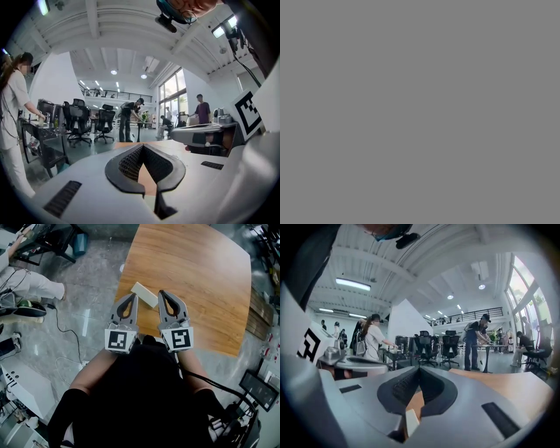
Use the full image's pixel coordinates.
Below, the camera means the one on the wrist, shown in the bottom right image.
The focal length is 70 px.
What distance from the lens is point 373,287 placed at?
172.3 cm

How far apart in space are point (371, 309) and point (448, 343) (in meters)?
4.387

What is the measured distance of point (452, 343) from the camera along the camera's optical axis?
1.871m

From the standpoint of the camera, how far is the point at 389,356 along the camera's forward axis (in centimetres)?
128.3

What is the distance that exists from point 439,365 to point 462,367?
2.497 ft

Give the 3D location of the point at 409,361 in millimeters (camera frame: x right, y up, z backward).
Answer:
(-437, -1091, -2502)

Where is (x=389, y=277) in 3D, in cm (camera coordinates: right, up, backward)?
(-87.2, 164.4, -145.1)

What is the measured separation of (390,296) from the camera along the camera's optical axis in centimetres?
237.1

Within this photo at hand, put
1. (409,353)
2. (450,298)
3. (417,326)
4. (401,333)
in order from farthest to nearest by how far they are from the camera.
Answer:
(450,298), (417,326), (401,333), (409,353)

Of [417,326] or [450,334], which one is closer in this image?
[450,334]

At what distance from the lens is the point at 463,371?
25.10 inches

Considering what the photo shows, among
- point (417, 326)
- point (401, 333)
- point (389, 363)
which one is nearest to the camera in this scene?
point (389, 363)

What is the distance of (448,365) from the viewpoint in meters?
1.988

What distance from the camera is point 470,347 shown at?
1.601 meters

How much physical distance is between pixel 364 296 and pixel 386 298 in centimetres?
94.6

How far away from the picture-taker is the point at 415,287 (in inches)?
64.37

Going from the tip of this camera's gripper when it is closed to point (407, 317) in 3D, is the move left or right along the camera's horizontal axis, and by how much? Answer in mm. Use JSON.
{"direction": "left", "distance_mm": 667}

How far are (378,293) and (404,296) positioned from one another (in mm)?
1181

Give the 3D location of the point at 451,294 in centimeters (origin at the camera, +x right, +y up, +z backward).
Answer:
(292.1, 378.0, -529.3)

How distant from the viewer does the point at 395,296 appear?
2356mm

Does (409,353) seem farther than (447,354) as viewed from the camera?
No

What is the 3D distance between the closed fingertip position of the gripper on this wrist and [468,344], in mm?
2074

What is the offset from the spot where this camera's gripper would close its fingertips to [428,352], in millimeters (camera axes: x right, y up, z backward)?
(261, -484, -1754)

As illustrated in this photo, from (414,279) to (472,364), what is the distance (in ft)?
9.528

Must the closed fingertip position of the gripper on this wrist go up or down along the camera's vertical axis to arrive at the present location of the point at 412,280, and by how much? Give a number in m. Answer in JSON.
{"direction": "up", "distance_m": 1.496}

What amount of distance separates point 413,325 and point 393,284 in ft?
7.837

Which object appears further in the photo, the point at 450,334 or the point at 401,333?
the point at 401,333
